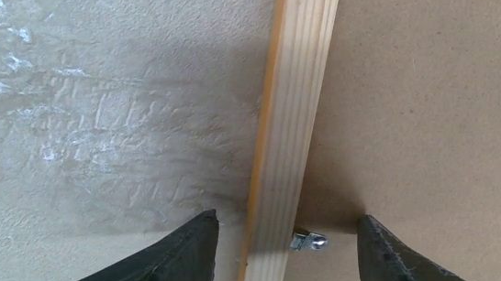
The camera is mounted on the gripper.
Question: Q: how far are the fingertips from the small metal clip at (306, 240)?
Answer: 1.2 cm

